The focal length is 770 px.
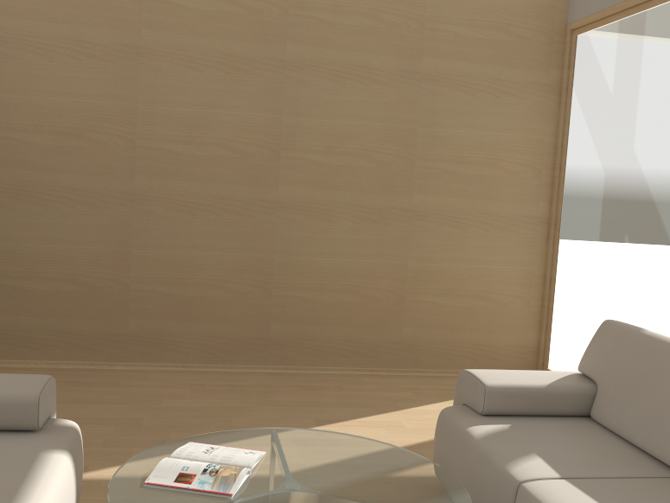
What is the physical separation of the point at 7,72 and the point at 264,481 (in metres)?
3.73

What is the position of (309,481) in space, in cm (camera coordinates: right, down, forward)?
(-9, 78, 261)

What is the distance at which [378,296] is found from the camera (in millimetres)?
5696

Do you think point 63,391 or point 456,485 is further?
point 63,391

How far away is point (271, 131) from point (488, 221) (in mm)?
1757

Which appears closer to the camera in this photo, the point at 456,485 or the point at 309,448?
the point at 456,485

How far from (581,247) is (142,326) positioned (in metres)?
3.16

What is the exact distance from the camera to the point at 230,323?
5.51 meters

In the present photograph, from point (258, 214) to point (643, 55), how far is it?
2735 millimetres

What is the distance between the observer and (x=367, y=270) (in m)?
5.66

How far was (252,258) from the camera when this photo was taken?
18.0ft

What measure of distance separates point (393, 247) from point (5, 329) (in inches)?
110

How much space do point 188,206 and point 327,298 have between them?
3.96 ft

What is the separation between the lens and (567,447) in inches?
118

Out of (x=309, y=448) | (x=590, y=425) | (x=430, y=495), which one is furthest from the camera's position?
(x=590, y=425)

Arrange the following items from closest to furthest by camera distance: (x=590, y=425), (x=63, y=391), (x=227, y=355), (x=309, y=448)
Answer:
(x=309, y=448) → (x=590, y=425) → (x=63, y=391) → (x=227, y=355)

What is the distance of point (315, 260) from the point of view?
5.58 m

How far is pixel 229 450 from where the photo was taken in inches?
111

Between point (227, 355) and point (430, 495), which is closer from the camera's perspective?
point (430, 495)

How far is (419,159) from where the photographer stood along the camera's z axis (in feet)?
18.5

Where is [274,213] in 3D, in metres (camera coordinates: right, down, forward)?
(-0.43, -0.28, 5.50)

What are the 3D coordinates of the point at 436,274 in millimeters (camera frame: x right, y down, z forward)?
(758, 172, 5760)

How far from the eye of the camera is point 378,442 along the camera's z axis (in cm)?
308
